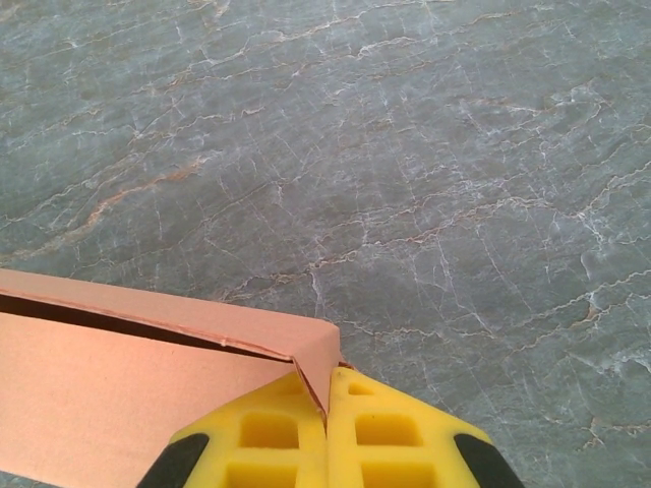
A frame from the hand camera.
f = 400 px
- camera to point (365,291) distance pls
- 8.3 in
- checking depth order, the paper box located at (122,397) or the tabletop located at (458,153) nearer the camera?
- the paper box
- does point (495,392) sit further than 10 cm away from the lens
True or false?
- true
